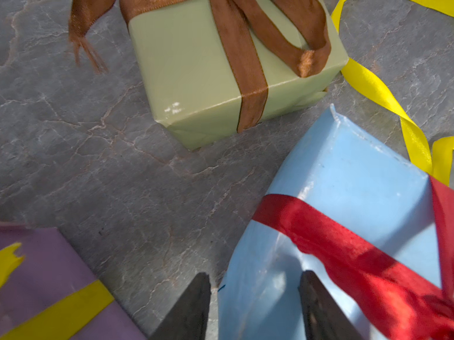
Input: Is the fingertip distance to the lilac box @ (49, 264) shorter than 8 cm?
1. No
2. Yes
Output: 1
